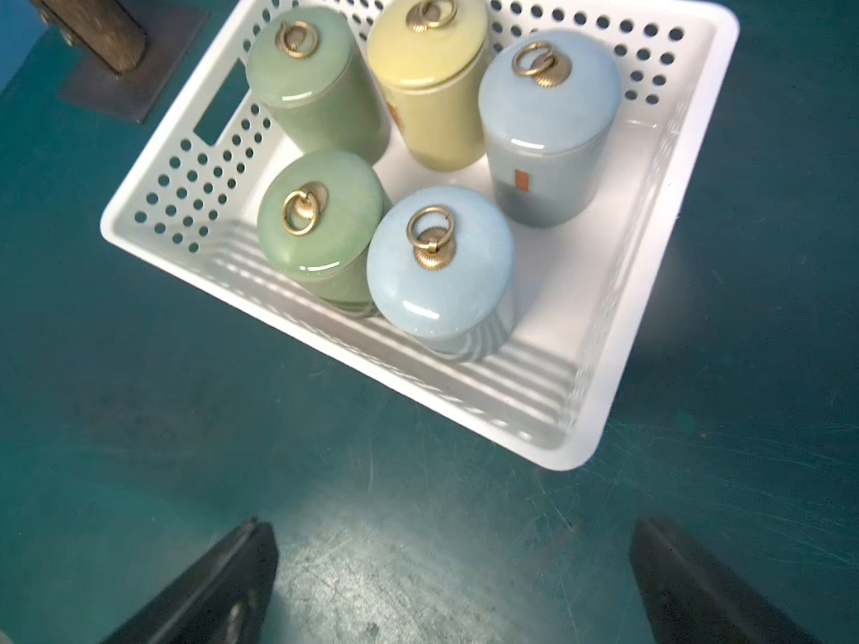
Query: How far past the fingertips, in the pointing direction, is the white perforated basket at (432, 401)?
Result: 0.092 m
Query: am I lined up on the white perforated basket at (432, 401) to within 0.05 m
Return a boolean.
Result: true
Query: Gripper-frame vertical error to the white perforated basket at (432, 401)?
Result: down by 0.025 m
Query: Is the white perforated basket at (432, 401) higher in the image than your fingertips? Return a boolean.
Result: true
